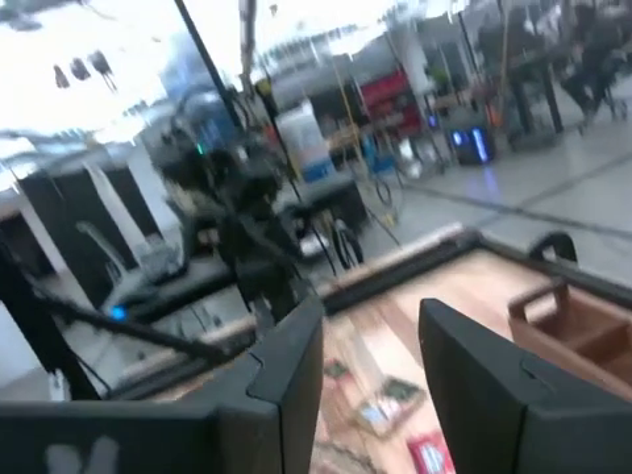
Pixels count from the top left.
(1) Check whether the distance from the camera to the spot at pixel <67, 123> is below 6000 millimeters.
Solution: yes
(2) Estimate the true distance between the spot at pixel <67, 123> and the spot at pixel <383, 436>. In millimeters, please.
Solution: 3779
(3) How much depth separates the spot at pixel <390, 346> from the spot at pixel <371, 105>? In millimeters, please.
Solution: 3976
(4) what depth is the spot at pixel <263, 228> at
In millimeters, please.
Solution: 573
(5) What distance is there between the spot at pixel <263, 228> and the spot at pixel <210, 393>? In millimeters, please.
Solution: 516
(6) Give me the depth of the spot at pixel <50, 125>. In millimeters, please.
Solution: 3401
